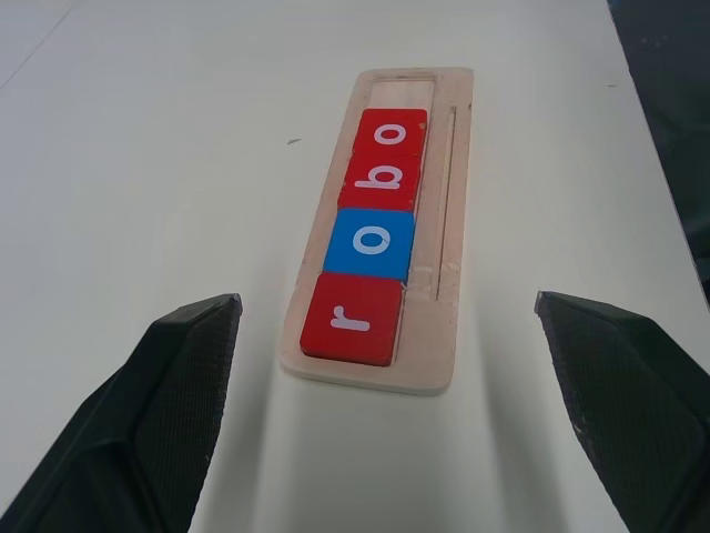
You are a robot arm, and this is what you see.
By true physical size, the smaller of the blue tile and the wooden tray at (442, 91) is the blue tile.
Looking at the image, the blue tile is positioned relative to the wooden tray at (442, 91) in this vertical direction: down.
